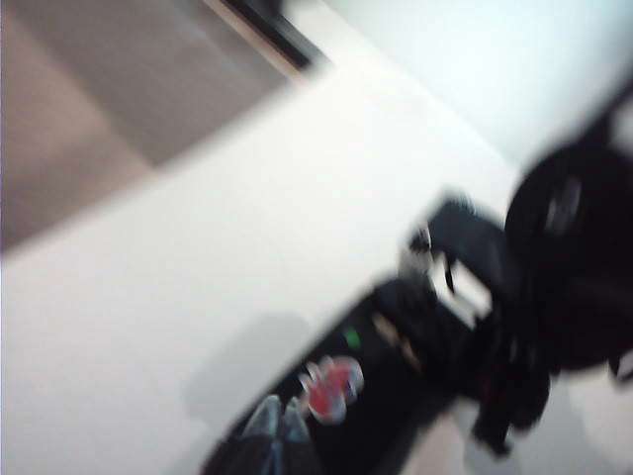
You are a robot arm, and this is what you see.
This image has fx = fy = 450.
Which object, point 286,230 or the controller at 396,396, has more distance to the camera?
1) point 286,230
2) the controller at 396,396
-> 1
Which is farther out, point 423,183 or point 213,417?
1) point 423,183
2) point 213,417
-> 1
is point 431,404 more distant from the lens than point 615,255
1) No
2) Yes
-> 2
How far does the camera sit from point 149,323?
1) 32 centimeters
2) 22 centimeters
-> 1
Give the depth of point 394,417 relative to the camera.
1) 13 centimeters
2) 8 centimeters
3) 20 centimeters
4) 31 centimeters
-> 4
